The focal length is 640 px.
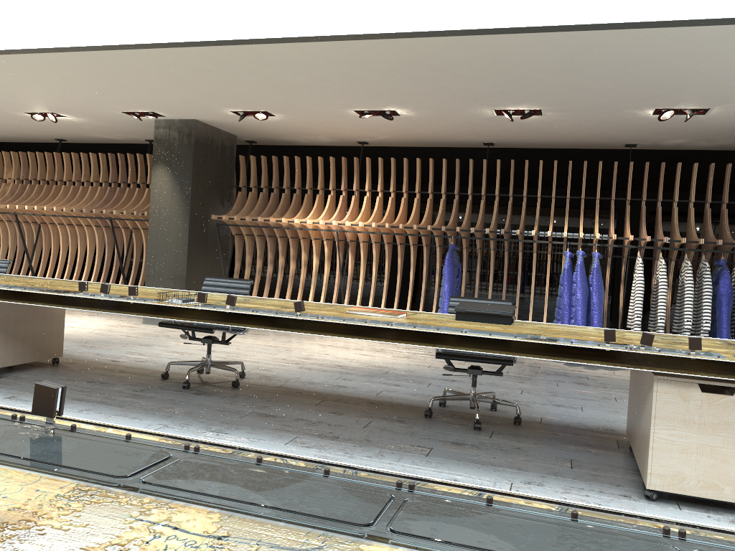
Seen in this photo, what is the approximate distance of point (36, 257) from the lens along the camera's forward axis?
10852 millimetres

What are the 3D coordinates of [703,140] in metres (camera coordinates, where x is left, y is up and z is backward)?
(-4.05, 1.50, -7.69)

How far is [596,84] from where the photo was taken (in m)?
5.65

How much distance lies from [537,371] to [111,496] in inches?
249

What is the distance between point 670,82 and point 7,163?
10458 millimetres

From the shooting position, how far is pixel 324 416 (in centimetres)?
440

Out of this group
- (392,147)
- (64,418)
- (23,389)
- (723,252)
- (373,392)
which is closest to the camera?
(64,418)

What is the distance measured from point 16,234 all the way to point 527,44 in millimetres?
9753

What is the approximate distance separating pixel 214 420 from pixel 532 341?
2123 mm

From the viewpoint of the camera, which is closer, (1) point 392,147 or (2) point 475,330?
(2) point 475,330

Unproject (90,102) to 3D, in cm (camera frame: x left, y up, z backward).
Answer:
(340, 199, -782)

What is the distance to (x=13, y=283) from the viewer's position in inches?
186

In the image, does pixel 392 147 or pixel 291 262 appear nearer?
pixel 291 262

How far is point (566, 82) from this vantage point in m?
5.64

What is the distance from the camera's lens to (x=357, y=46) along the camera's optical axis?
5035 millimetres

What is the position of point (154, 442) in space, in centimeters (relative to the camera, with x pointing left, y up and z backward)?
(41, -34, -122)

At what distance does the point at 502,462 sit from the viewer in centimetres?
364

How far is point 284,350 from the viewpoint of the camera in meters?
7.15

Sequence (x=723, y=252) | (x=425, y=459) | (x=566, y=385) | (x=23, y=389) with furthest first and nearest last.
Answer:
(x=723, y=252) → (x=566, y=385) → (x=23, y=389) → (x=425, y=459)

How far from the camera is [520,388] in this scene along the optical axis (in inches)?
230

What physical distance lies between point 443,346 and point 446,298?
4.31 m

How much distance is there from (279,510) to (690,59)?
506 cm
